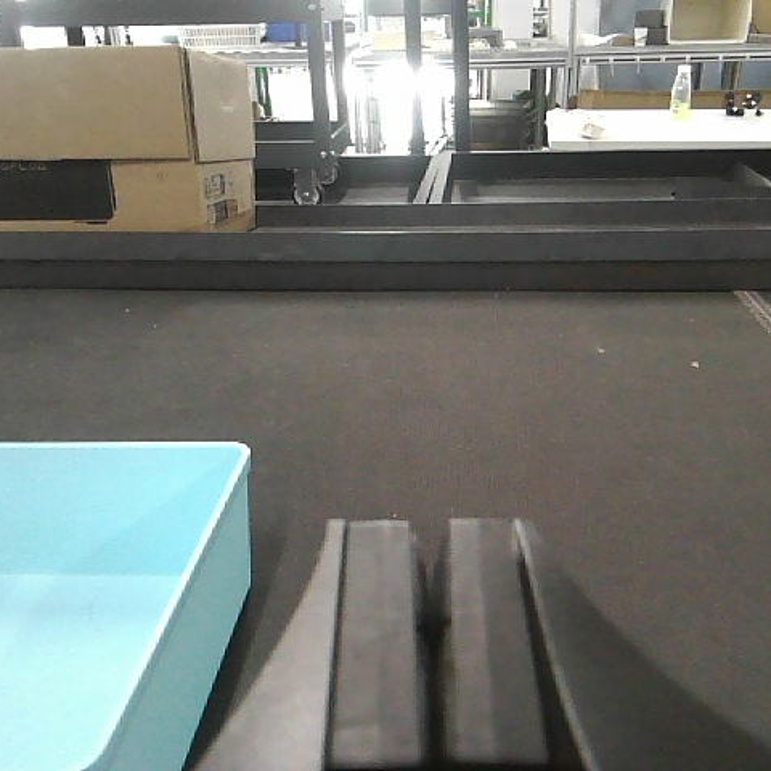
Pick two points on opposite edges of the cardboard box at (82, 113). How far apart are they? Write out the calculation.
Physical size ≈ 21.3 cm
Edge pixels: (82, 48), (82, 228)
Size in the image = 228 - 48 = 180 px
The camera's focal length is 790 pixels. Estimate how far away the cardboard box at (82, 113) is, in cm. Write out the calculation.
Depth = focal length * physical size / size in the image = 790 * 21.3 / 180 = 93.5 cm
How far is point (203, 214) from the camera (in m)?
1.003
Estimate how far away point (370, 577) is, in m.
0.095
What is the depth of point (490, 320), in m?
0.892
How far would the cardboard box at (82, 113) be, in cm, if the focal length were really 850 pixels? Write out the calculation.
Depth = focal length * physical size / size in the image = 850 * 21.3 / 180 = 100.6 cm
